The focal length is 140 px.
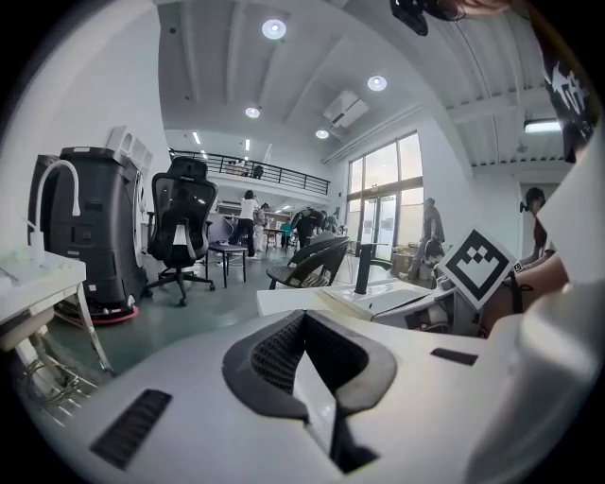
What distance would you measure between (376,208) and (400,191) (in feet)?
3.400

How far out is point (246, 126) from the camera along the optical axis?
16.082ft

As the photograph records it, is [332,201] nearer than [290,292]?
No

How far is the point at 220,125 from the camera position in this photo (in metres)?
4.530

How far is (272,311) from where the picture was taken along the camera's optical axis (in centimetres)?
29.8

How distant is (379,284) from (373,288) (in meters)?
0.079

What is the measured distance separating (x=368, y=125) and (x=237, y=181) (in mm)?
5492

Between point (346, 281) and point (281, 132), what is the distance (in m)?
6.682

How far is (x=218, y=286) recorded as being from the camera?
1.355m

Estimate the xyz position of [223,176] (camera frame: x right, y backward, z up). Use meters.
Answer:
(-3.083, -4.901, 2.574)

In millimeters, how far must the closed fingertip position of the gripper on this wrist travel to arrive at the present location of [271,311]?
227

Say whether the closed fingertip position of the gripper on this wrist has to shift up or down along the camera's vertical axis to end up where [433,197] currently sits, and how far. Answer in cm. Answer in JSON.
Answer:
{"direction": "up", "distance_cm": 115.9}

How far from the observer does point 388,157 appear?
4.251m

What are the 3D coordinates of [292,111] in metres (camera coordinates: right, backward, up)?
(-0.401, -4.598, 5.321)

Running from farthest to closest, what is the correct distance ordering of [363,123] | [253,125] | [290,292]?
[253,125], [363,123], [290,292]

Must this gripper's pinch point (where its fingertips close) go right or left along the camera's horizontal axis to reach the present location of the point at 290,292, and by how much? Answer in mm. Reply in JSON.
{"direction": "left", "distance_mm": 43}

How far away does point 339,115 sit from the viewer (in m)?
3.570

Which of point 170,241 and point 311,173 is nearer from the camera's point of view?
point 170,241

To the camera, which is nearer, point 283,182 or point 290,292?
point 290,292

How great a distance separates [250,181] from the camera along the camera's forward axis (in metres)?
5.368

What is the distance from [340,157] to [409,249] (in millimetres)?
5304

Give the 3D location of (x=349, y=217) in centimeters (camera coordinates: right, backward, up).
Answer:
(207.7, -612.9, 107.0)

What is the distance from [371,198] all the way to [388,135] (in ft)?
7.886

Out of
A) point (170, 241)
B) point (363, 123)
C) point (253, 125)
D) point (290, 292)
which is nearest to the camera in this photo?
point (290, 292)

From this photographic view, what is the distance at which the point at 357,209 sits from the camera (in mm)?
5663

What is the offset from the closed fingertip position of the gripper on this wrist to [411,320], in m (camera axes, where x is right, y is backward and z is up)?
(0.118, -0.019, -0.038)

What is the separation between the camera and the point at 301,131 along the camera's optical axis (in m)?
5.740
